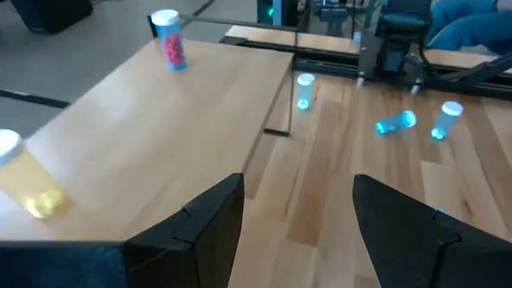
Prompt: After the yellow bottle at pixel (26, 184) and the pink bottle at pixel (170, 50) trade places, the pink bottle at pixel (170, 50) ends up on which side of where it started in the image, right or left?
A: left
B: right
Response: A

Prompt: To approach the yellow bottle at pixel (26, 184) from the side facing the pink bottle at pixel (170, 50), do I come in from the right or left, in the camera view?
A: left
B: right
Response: B

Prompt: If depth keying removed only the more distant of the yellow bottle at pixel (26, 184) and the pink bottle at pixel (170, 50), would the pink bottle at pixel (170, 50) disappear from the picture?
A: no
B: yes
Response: B

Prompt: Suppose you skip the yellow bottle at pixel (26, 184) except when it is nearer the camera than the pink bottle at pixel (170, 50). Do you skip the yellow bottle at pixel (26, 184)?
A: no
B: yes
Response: A

